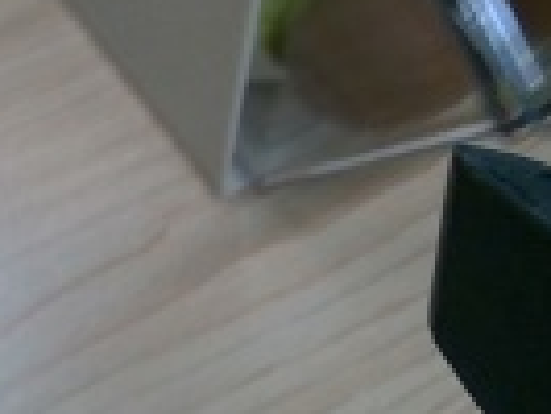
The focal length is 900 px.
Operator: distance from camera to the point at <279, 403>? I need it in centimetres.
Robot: 22.0 centimeters
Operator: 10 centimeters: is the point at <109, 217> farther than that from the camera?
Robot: yes
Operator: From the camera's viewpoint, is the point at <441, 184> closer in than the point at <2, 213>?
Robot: no
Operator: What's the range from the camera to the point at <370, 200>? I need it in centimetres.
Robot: 26.2 centimeters
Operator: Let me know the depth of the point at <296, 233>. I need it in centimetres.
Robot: 24.7 centimeters
